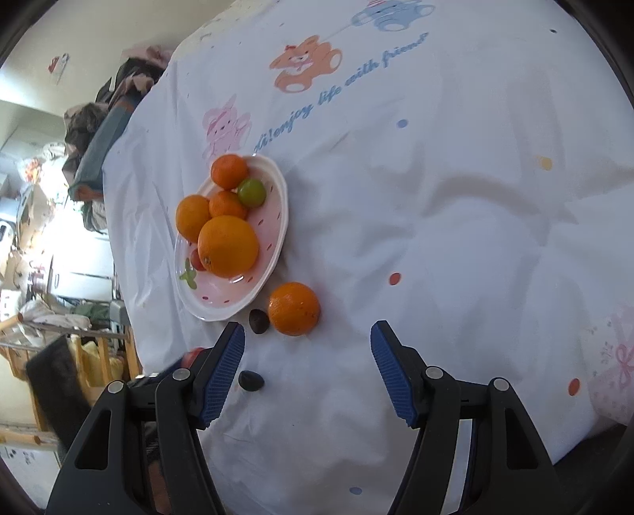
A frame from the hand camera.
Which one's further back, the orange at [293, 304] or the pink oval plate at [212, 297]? The pink oval plate is the farther one.
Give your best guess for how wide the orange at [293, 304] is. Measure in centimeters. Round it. 4 cm
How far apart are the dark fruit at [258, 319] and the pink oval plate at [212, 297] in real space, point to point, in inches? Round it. They're about 3 in apart.
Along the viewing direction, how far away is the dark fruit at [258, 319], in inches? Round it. Roughly 9 in.
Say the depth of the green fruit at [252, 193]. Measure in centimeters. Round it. Somewhere near 25 cm.
